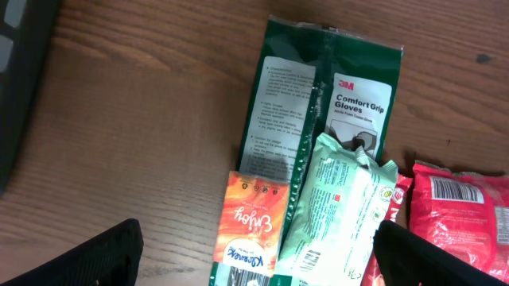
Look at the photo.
If the pale green wipes packet @ [348, 186] and the orange tissue packet @ [253, 214] were packed into a tray keeping their left-to-right order from the photo, which end would the orange tissue packet @ [253, 214] go in, right or left?
left
If the camera image were flipped horizontally, on which side of the pale green wipes packet @ [348, 186] would the orange tissue packet @ [253, 214] appear, left or right?
right
